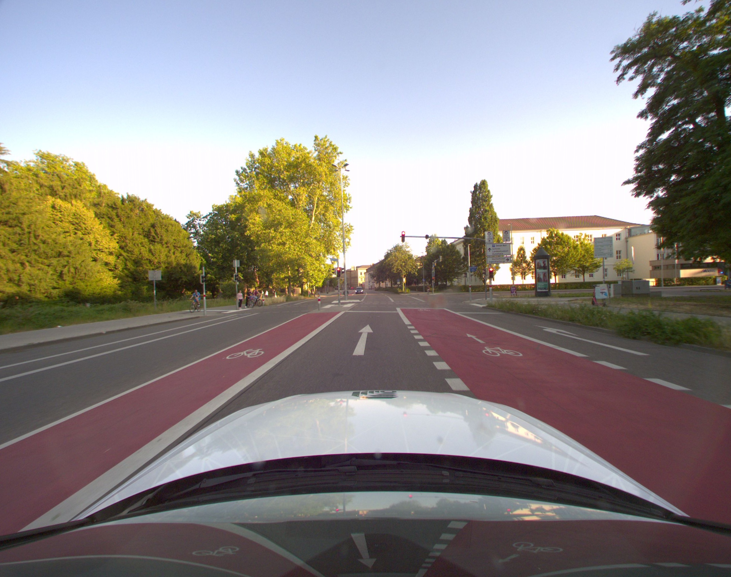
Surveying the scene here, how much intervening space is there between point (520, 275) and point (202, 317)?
213 feet

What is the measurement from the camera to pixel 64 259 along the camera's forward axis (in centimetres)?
2753

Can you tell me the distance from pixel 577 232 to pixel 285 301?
67067 mm

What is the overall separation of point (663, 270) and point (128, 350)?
67208mm

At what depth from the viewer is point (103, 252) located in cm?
3482

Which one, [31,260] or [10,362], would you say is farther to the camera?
[31,260]

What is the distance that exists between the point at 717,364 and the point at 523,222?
231 ft

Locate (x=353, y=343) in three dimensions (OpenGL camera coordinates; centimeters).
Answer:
(-46, -151, -740)

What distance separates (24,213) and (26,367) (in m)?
32.6

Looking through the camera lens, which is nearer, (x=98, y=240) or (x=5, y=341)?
(x=5, y=341)

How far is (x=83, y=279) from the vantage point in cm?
2884

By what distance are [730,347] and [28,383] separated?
47.5ft

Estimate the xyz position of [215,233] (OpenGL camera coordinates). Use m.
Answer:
(-29.96, 10.12, -52.93)

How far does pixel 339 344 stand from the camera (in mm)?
7304

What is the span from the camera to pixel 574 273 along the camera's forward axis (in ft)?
173

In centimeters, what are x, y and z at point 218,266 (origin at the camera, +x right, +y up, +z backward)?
(-3044, 409, -5474)

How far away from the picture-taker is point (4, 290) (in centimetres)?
2427

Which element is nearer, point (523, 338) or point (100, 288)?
point (523, 338)

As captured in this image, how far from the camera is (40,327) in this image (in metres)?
13.5

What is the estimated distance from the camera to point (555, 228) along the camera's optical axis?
5332 cm

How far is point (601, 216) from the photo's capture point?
221 feet

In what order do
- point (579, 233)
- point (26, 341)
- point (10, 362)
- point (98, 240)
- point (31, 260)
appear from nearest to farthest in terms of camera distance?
point (10, 362), point (26, 341), point (31, 260), point (98, 240), point (579, 233)

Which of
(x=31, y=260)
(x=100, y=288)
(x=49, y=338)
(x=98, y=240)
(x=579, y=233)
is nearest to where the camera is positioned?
(x=49, y=338)
